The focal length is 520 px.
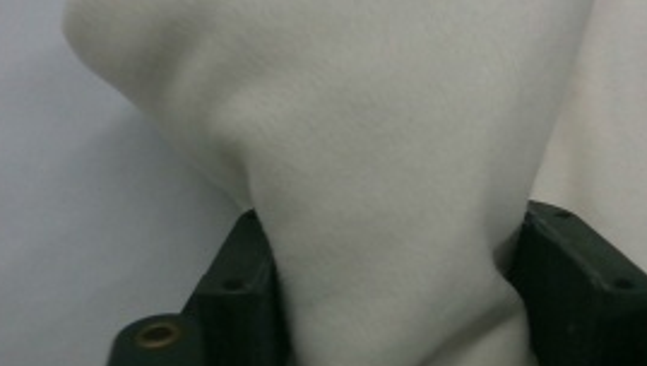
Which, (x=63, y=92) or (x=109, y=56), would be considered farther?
(x=63, y=92)

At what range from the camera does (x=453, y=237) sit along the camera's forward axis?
3.08 inches

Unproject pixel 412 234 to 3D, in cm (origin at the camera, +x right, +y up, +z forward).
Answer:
(1.3, -0.8, 7.8)

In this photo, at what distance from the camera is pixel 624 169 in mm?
124

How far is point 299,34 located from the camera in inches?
3.10

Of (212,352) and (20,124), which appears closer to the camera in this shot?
(212,352)

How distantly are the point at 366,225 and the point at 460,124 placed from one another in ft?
0.072

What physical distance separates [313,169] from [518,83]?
1.48 inches

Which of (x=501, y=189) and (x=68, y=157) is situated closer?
(x=501, y=189)

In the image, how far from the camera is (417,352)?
3.03 inches

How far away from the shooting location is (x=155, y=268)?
113 mm

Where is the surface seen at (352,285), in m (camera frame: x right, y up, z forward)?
(0.004, -0.015, 0.077)

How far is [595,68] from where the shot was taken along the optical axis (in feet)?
0.482

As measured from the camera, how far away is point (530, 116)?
0.290ft

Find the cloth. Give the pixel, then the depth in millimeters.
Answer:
(393, 99), 79 millimeters

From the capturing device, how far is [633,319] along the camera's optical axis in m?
0.067

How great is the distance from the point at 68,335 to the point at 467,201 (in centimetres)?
8.1

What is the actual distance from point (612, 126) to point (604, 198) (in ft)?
0.093
